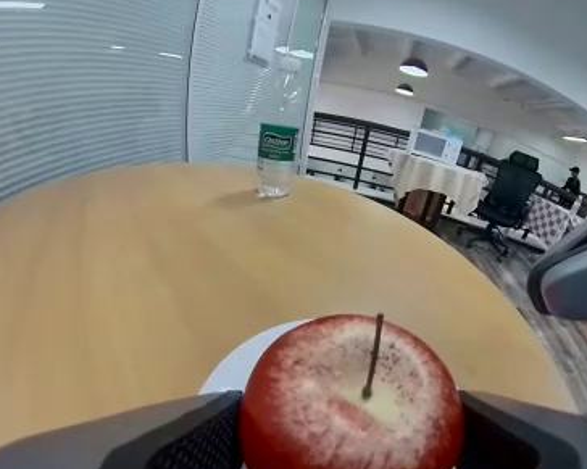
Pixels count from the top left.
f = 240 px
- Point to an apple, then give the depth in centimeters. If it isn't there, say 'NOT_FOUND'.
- (350, 419), 5.7 cm
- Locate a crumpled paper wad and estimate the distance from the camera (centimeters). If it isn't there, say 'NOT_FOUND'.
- NOT_FOUND
